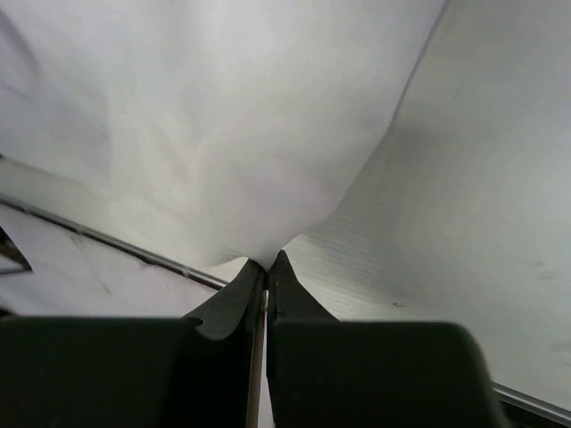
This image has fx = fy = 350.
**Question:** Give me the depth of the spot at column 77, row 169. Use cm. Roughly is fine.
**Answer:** About 22 centimeters.

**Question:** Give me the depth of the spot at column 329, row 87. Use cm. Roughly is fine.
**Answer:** About 12 centimeters.

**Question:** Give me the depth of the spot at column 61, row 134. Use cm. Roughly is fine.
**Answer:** About 20 centimeters.

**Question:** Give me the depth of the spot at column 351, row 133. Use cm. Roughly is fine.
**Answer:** About 13 centimeters.

